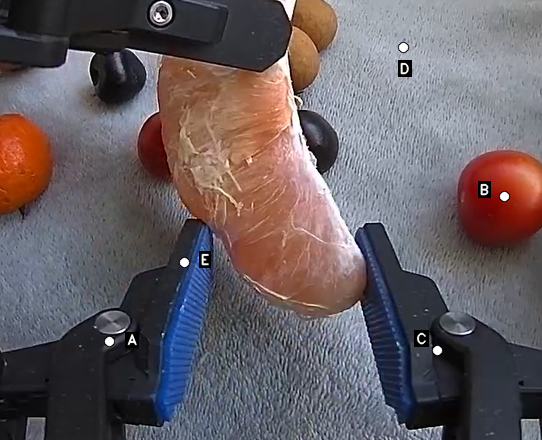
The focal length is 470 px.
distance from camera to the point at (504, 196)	12.8 centimeters
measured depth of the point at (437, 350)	7.8 centimeters
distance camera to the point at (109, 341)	7.8 centimeters
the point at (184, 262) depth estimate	10.2 centimeters
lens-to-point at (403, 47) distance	18.1 centimeters
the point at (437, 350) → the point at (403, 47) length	14.2 centimeters
